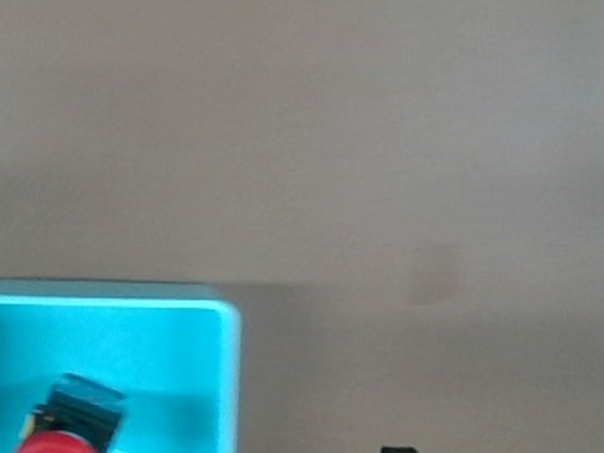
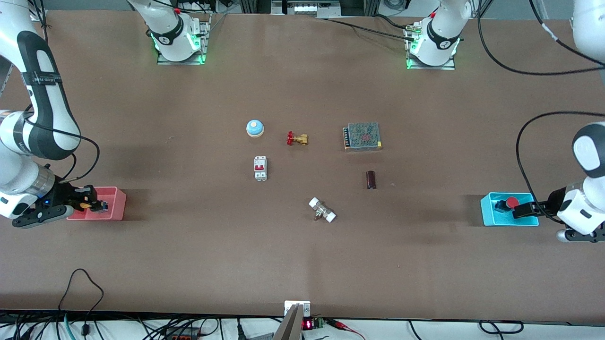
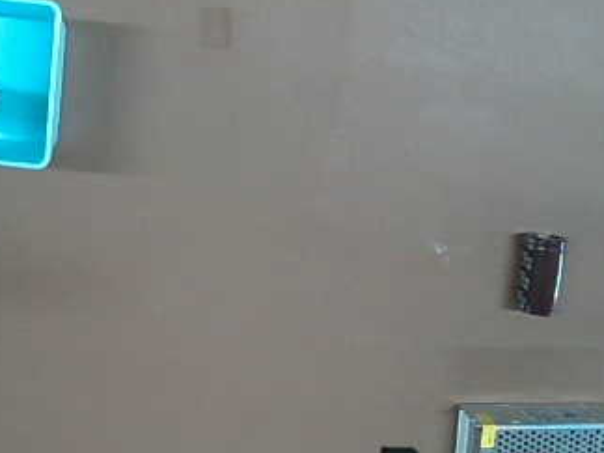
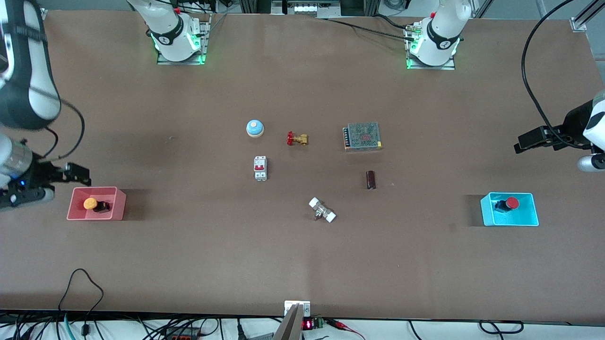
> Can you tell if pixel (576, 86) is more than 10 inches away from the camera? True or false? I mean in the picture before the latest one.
true
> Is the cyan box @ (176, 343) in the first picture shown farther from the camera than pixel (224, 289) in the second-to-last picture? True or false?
false
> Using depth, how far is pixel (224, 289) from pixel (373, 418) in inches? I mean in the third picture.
6.6 inches
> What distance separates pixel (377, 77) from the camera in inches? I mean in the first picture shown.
14.2 inches
